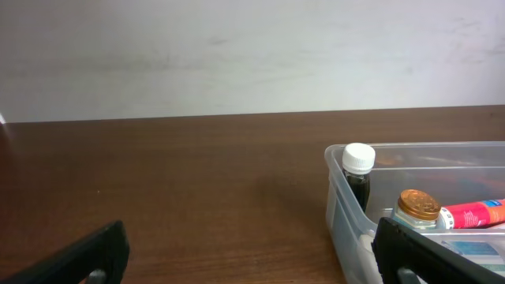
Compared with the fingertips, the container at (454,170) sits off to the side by 247 mm right.
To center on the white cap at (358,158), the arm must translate right.
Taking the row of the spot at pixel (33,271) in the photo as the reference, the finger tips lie above it.
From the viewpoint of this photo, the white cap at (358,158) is 251 mm away.
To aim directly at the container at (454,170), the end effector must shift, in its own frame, down.
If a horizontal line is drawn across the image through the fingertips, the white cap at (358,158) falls above it.
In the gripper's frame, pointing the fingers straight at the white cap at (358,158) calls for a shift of 104 mm right and 53 mm down.
